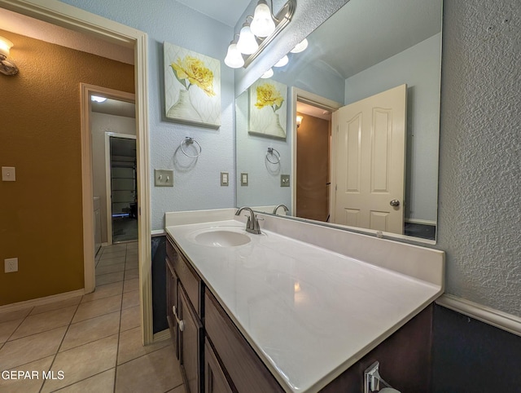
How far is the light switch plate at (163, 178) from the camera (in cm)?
136.2
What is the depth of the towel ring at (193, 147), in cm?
144.1
